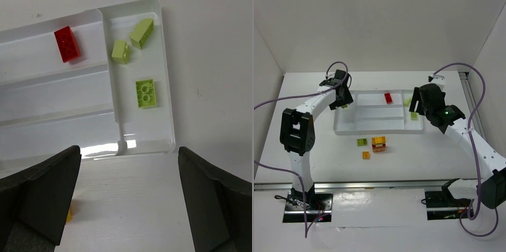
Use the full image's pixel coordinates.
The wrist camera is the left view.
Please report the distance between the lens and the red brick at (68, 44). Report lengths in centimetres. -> approximately 38.1 centimetres
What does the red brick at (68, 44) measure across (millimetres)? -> approximately 35 millimetres
